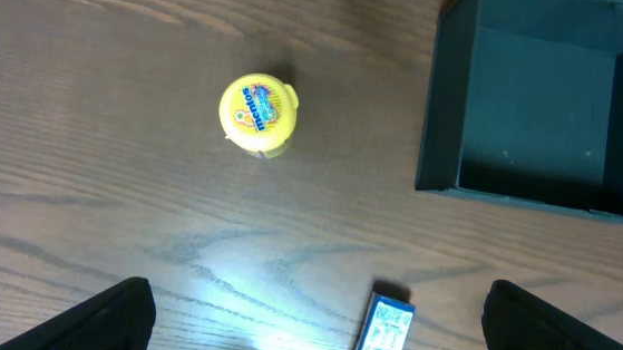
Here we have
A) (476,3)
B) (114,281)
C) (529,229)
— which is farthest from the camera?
(529,229)

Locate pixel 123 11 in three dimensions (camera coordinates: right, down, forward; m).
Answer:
(-0.183, -0.159, 0.349)

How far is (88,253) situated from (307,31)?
29.6cm

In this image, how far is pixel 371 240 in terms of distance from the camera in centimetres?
35.2

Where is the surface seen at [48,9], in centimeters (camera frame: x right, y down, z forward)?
(-25.3, -15.9, 34.4)

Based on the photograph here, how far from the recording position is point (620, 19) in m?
0.313

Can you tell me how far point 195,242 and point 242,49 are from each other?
0.191m

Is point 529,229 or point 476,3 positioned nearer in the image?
point 476,3

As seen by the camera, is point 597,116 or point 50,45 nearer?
point 50,45

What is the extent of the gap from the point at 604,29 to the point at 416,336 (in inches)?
13.44

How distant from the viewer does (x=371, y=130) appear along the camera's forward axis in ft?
1.174

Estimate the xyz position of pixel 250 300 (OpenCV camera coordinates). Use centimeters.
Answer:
(-5.8, 11.8, 34.2)

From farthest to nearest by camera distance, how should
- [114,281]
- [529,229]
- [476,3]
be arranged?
1. [529,229]
2. [114,281]
3. [476,3]

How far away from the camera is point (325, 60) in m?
0.359

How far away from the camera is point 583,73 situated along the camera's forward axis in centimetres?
37.1

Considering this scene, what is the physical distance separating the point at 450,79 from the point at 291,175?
0.557ft

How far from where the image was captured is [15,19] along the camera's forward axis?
342 millimetres

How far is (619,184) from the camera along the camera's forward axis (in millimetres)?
346

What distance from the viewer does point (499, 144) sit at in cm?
36.1

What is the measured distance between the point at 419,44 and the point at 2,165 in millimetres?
417

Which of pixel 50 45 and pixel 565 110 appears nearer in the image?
pixel 50 45

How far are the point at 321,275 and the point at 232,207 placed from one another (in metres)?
0.107

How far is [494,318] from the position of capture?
89 mm
